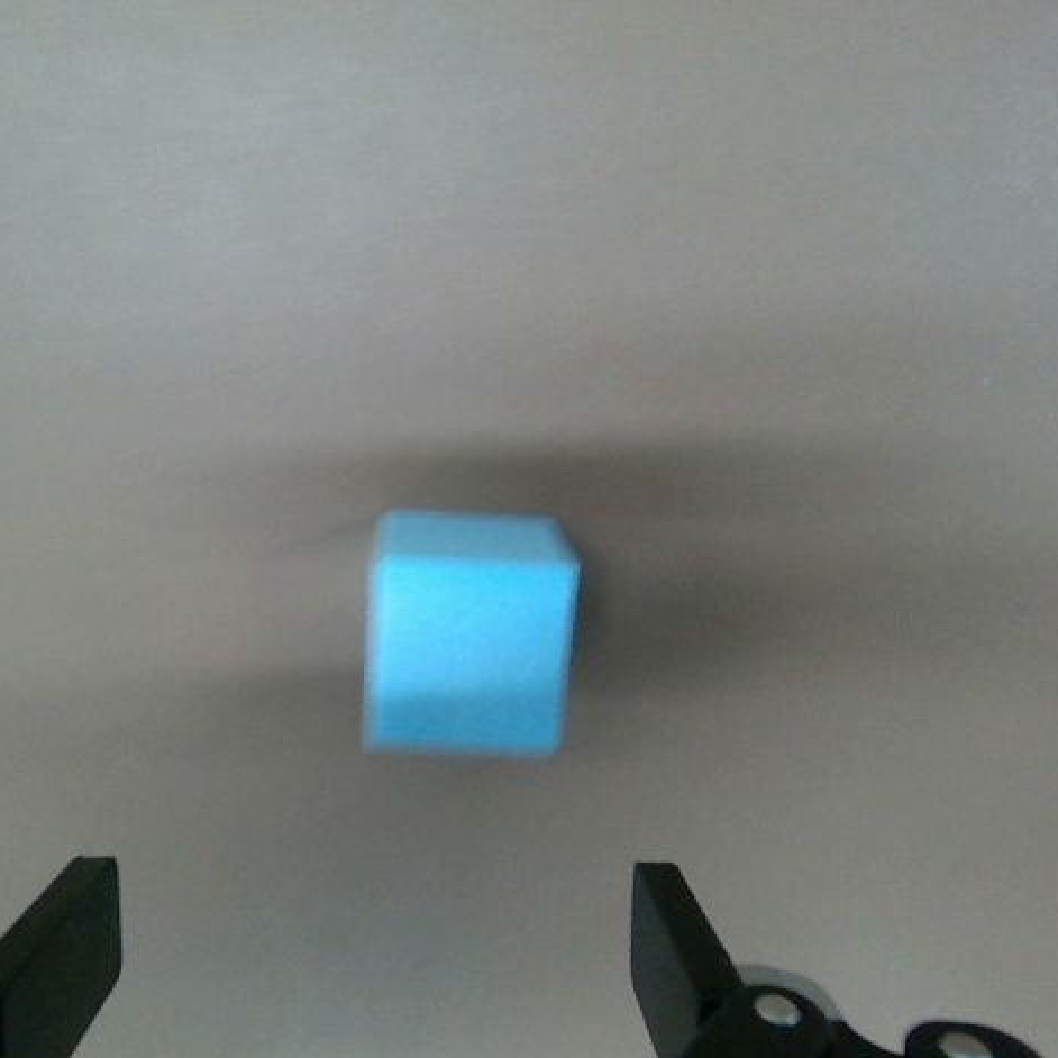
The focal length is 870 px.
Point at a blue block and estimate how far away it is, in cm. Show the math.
Position in the image: (472, 630)
Edges: (368, 629), (572, 638)
Span in pixels = √((572 - 368)² + (638 - 629)²) = 204 px
Actual span ≈ 5.3 cm
Depth = focal length × actual span / span in pixels = 870 × 5.3 / 204 = 22.6 cm
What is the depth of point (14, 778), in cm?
33.5
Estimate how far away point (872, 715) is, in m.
0.32
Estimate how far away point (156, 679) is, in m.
0.32
